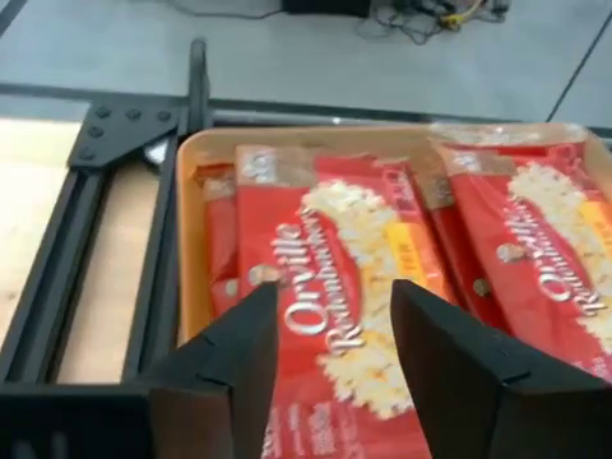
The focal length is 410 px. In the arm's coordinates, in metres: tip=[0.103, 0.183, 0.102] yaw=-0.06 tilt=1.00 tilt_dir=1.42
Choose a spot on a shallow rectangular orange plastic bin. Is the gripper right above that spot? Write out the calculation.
Shallow rectangular orange plastic bin: at (208, 148)
Where the gripper would land: (301, 386)
Gap right in the picture ≈ -0.054 m
Gap up in the picture ≈ 0.124 m
Picture right, in the arm's axes = (cos(yaw), sin(yaw)) = (cos(-0.06), sin(-0.06)) = (0.998, -0.060)
Picture up, in the arm's axes = (-sin(yaw), cos(yaw)) = (0.060, 0.998)
Move = gap right × picture right + gap up × picture up = -0.054 × (0.998, -0.060) + 0.124 × (0.060, 0.998) = (-0.046, 0.127) m
Goal = tip + move = (0.103, 0.183) + (-0.046, 0.127) = (0.057, 0.310) m
Distance to move = √((-0.046)² + 0.127²) = 0.135 m
Lined up (within 0.02 m)? 0.135 ≥ 0.02, so no
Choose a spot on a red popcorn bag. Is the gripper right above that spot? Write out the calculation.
Red popcorn bag: at (593, 306)
Where the gripper would land: (301, 386)
Gap right in the picture ≈ 0.140 m
Gap up in the picture ≈ 0.040 m
Picture right, in the arm's axes = (cos(yaw), sin(yaw)) = (cos(-0.06), sin(-0.06)) = (0.998, -0.060)
Picture up, in the arm's axes = (-sin(yaw), cos(yaw)) = (0.060, 0.998)
Move = gap right × picture right + gap up × picture up = 0.140 × (0.998, -0.060) + 0.040 × (0.060, 0.998) = (0.142, 0.032) m
Goal = tip + move = (0.103, 0.183) + (0.142, 0.032) = (0.245, 0.215) m
Distance to move = √(0.142² + 0.032²) = 0.146 m
Lined up (within 0.02 m)? 0.146 ≥ 0.02, so no
